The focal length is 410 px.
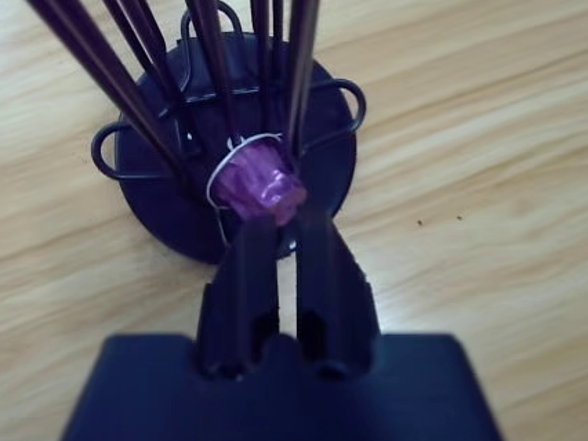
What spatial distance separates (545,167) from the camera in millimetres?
204

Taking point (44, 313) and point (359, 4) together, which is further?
point (359, 4)

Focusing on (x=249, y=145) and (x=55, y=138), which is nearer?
(x=249, y=145)

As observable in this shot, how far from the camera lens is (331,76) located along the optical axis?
0.200 m

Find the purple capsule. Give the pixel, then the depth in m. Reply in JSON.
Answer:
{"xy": [257, 190], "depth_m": 0.150}

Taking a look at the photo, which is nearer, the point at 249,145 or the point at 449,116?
the point at 249,145

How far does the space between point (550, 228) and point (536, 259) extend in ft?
0.054

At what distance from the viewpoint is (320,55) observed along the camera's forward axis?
0.682 feet

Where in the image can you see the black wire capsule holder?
[151,199]

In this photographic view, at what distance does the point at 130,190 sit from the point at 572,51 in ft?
0.753

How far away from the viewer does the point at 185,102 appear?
18.2 cm

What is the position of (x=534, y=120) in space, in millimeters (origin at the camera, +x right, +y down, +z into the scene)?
(119, -49, 208)

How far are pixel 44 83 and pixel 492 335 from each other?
243 mm

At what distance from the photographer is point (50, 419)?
173 mm

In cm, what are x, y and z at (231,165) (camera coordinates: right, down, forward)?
(-2.3, -2.0, 15.1)

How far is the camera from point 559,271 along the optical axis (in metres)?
0.196

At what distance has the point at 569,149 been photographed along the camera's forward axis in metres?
0.206

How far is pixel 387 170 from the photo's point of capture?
19.9 centimetres

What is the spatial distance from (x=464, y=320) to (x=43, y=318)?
19.2 centimetres
